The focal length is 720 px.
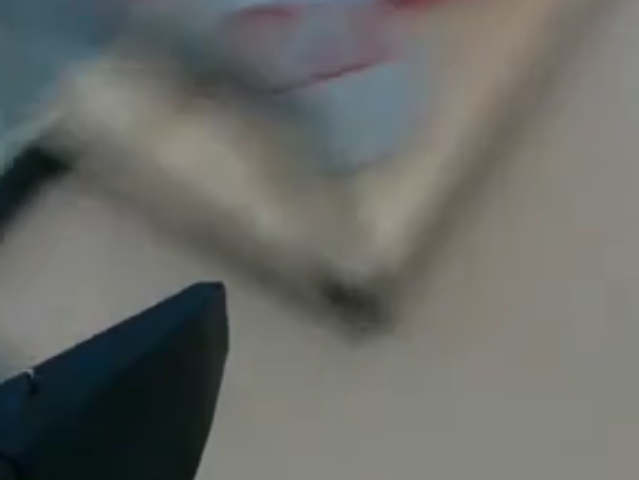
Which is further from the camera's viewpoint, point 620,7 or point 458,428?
point 620,7

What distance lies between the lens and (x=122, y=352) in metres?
0.084

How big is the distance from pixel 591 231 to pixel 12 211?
12.46 inches

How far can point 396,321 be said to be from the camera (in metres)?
0.350

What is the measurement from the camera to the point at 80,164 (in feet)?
1.273

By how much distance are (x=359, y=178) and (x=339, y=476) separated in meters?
0.133

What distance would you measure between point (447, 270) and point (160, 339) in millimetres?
284

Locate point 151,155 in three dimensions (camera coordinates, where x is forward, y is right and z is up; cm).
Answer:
(36.1, -8.1, 4.2)

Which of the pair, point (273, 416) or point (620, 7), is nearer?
point (273, 416)

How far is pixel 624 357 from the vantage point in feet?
1.055

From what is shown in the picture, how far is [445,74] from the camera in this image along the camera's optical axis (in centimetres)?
36.0

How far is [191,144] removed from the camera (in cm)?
35.8

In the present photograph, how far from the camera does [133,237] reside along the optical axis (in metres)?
0.394

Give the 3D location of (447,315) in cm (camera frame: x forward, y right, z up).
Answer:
(34.7, 6.3, -3.6)

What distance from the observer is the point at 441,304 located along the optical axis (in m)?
0.351

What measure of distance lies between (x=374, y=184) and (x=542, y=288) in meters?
0.098

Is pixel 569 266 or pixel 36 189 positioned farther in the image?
pixel 36 189

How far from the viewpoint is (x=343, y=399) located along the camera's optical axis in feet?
1.091

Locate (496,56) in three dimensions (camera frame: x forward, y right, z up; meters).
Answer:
(0.387, 0.099, 0.103)

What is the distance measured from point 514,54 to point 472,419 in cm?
20.6

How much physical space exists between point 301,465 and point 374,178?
5.23 inches
